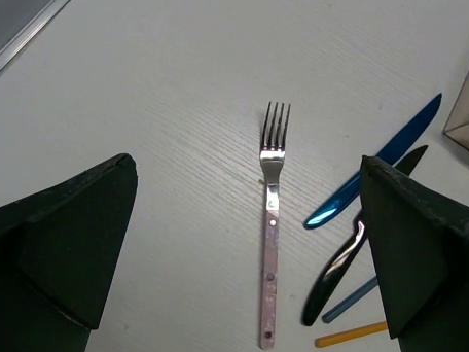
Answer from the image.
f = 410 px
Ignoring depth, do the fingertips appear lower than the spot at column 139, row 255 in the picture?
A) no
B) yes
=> A)
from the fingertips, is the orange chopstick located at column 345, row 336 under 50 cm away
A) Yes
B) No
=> A)
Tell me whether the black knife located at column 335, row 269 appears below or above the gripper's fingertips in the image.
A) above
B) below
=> B)
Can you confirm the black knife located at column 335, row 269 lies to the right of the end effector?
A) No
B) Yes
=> B)
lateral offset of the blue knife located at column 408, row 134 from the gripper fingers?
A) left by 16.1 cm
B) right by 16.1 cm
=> B)
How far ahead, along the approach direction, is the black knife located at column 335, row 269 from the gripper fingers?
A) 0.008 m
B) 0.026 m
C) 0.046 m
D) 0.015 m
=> C)
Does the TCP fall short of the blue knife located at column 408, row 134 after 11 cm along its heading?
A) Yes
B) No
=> A)
